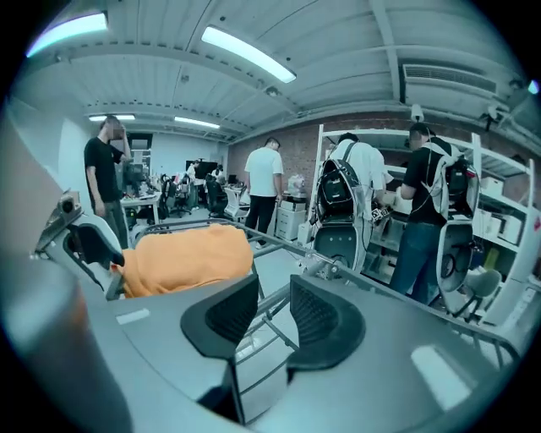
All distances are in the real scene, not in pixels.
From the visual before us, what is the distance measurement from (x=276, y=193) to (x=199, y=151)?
4217 millimetres

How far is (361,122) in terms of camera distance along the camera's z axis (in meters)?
1.627

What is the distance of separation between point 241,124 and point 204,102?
145.2 cm

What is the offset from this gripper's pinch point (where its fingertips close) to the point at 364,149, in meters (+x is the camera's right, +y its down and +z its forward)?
(0.625, -0.485, 0.590)

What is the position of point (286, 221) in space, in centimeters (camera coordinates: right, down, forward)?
(27.0, 14.1, 238.8)

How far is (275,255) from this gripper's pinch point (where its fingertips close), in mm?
1894

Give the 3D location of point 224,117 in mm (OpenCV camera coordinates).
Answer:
(-1265, -2515, 2789)

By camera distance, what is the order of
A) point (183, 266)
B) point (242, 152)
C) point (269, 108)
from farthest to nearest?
point (242, 152) > point (269, 108) > point (183, 266)

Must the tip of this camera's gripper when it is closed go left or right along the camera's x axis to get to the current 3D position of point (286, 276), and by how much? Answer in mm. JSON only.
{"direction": "right", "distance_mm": 183}

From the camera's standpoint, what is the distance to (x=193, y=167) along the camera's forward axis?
3.392m

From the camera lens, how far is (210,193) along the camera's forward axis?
2.759 meters

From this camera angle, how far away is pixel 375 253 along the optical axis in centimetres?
119.4

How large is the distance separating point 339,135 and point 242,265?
1.912 meters

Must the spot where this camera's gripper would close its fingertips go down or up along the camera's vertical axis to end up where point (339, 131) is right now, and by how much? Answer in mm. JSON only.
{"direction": "up", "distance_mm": 1132}

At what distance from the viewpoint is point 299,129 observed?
2542mm

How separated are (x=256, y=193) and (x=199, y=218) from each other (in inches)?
90.64

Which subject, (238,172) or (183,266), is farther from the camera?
(238,172)

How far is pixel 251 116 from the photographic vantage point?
300.2 centimetres

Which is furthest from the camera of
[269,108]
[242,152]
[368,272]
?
[242,152]

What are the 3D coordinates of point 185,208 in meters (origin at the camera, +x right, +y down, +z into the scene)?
(-2.742, -0.164, 3.583)

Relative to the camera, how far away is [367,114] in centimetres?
152.7

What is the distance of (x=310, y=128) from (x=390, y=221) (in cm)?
228.7

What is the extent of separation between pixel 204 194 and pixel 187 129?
2.413m

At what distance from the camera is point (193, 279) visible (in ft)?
0.654

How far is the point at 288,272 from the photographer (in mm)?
1544

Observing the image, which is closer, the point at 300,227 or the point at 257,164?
the point at 257,164

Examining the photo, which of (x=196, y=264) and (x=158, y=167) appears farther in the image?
(x=158, y=167)
